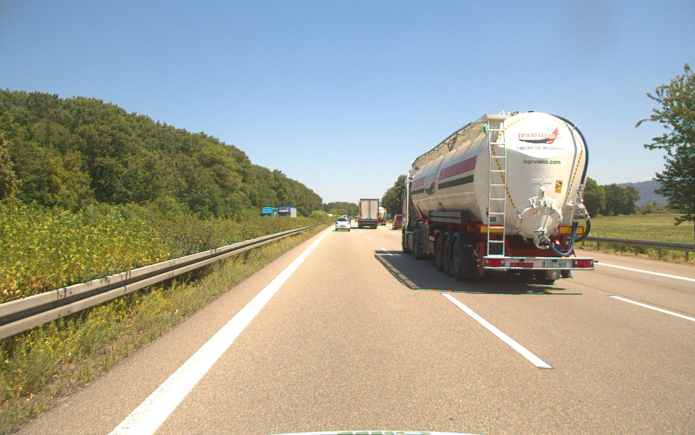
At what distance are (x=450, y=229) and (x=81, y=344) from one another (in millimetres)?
13546

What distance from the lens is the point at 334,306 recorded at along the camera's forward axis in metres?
10.1

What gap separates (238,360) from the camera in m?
6.22

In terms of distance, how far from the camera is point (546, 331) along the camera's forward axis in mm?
8142

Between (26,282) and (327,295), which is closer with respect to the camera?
(26,282)

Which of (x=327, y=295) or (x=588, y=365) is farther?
(x=327, y=295)

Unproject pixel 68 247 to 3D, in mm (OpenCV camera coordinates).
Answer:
(-3013, 333, 6184)

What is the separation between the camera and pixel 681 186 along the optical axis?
99.7 feet

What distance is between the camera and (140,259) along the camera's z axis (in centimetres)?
901

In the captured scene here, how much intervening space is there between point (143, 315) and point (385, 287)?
601 centimetres

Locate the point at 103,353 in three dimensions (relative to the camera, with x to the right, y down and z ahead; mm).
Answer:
(-2744, 1462, 6422)

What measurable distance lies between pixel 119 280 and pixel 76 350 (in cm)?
176

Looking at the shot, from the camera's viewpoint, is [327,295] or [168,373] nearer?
[168,373]

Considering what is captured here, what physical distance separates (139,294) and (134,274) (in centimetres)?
29

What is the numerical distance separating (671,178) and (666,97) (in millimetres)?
4042

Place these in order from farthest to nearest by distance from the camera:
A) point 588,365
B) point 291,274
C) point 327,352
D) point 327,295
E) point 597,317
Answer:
point 291,274 > point 327,295 > point 597,317 > point 327,352 > point 588,365

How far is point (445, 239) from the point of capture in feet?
54.6

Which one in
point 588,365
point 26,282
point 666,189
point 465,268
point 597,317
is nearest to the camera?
point 26,282

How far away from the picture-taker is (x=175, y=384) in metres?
5.35

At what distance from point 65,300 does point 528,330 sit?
5.91m

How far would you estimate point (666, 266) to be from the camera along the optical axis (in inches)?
775

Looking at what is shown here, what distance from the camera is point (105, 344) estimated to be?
21.4 feet

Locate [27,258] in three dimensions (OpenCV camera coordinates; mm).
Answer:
(-3122, 406, 5602)
